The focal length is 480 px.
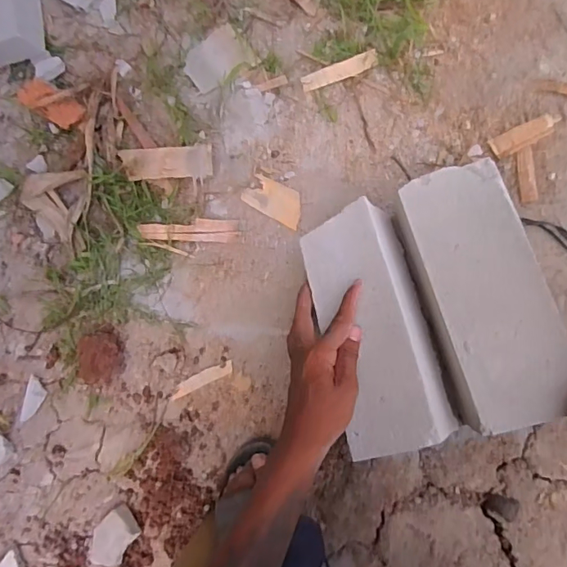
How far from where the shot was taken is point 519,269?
47.9 cm

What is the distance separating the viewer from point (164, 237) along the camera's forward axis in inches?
26.17

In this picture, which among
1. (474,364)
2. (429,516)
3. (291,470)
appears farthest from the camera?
(429,516)

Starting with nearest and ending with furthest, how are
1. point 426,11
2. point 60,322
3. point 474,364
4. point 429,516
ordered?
point 474,364 < point 429,516 < point 426,11 < point 60,322

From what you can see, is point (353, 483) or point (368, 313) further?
point (353, 483)

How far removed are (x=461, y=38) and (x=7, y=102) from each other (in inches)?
25.05

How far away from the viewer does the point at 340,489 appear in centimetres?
57.7

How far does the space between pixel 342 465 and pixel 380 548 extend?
10.1cm

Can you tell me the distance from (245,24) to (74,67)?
252 mm

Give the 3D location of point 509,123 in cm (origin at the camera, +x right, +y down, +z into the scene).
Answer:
(27.9, -19.7, 59.3)

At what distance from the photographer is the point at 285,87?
66.1 centimetres

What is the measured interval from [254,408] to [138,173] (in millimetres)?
347

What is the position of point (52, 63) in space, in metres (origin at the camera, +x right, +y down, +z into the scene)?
(-0.319, -0.304, 0.670)

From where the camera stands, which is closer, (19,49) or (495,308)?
(495,308)

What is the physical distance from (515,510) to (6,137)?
834 mm

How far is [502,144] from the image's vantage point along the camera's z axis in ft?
1.946

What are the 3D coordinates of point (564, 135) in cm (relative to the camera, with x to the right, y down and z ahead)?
(33.8, -17.8, 57.6)

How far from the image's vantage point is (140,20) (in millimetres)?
679

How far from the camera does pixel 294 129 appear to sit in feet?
2.158

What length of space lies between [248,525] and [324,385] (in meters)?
0.136

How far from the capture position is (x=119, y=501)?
654 mm

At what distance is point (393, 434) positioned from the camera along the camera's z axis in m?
0.462
